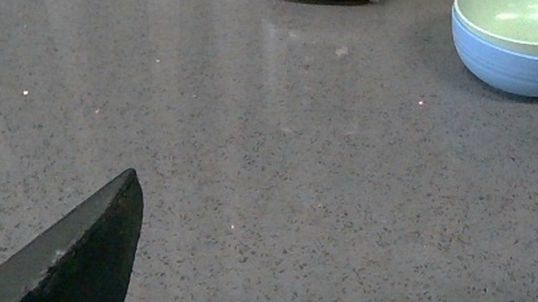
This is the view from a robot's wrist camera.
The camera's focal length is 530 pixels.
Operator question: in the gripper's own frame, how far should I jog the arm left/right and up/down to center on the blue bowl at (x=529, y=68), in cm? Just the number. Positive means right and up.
(16.4, -12.8)
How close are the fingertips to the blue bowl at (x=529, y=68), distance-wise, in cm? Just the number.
34.8
